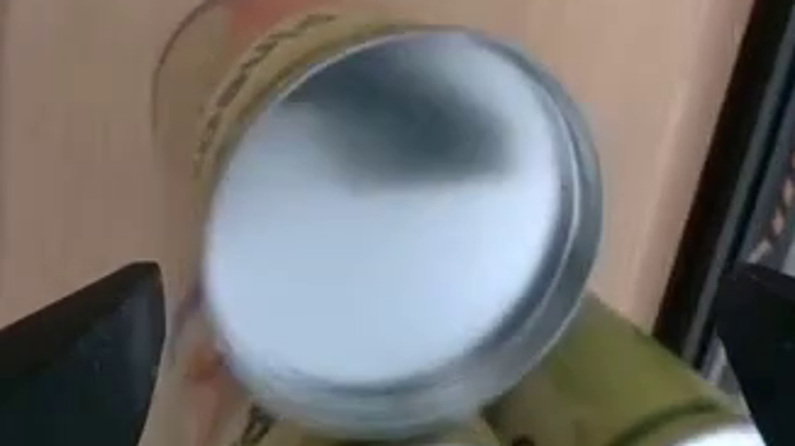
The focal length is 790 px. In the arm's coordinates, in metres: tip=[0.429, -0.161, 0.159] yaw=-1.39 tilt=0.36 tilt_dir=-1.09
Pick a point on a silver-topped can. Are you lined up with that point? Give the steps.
Silver-topped can: pixel (381, 152)
Spot straight below the gripper: (401, 241)
Gap right in the picture ≈ -0.003 m
Gap up in the picture ≈ 0.015 m
Picture right, in the arm's axes = (cos(yaw), sin(yaw)) = (cos(-1.39), sin(-1.39)) = (0.180, -0.984)
Picture up, in the arm's axes = (-sin(yaw), cos(yaw)) = (0.984, 0.180)
Move = gap right × picture right + gap up × picture up = -0.003 × (0.180, -0.984) + 0.015 × (0.984, 0.180) = (0.014, 0.006) m
Target = tip + move = (0.429, -0.161) + (0.014, 0.006) = (0.443, -0.155) m
Distance to move = √(0.014² + 0.006²) = 0.015 m
Lined up (within 0.02 m)? 0.015 < 0.02, so yes
